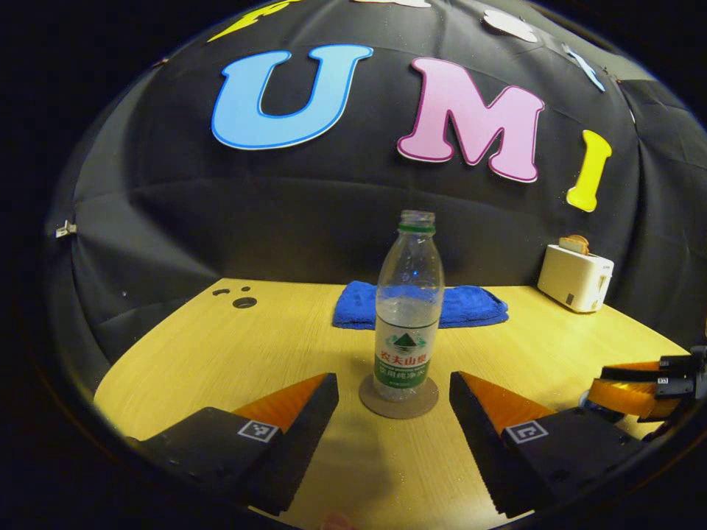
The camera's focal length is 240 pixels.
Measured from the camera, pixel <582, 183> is 39.4 cm away.
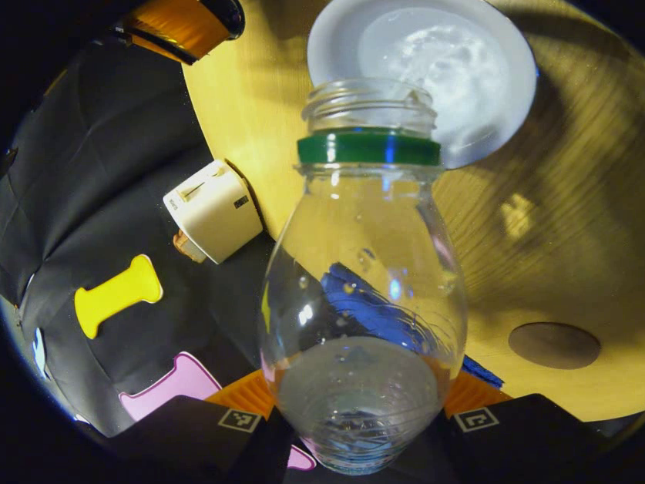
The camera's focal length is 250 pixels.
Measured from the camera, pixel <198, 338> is 41.7 cm away.
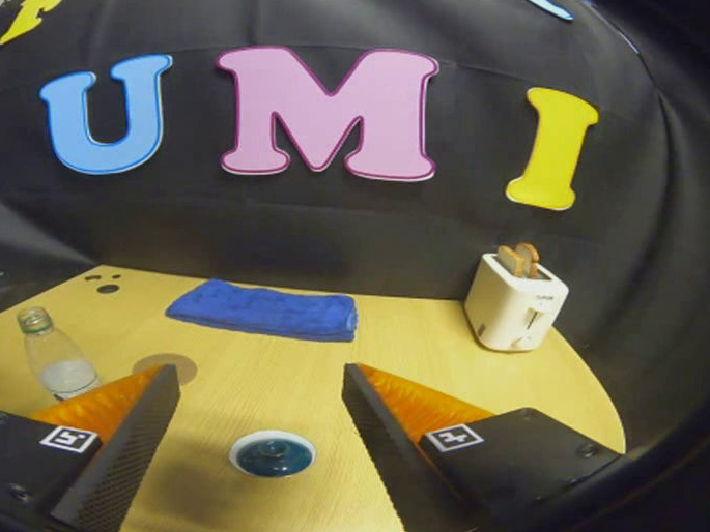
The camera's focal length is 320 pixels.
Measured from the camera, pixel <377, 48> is 40.1 cm away.
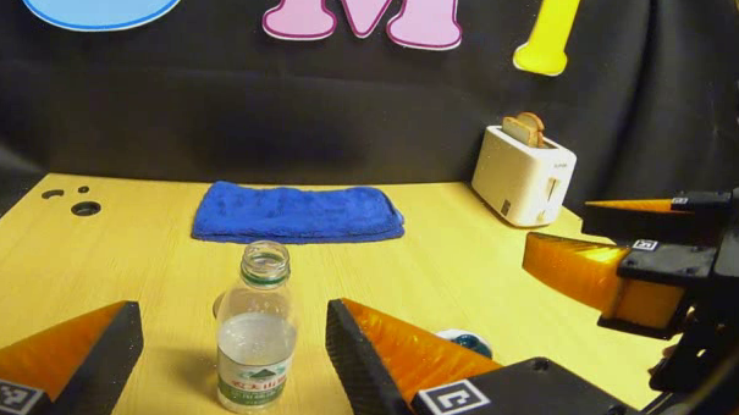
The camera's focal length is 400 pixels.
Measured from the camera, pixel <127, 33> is 44.2 cm away.
